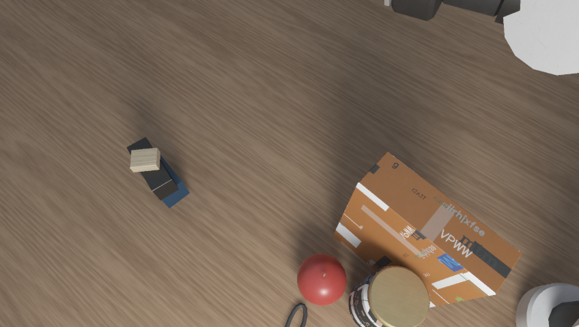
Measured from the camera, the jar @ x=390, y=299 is 17 inches away.
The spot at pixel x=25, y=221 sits 24 inches from the camera.
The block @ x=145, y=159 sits 21 inches from the camera.
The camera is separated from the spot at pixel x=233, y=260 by 23 inches.
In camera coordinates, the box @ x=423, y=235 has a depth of 14 inches.
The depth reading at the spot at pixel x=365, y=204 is 16 inches.
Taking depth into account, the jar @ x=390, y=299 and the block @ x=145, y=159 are 15 inches apart.
